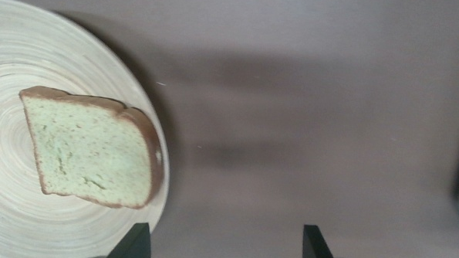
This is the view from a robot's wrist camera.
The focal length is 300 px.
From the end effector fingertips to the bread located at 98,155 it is 19 cm.
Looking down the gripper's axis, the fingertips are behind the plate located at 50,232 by 18 cm.
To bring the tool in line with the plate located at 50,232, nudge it left.
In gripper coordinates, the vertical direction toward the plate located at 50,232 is down.
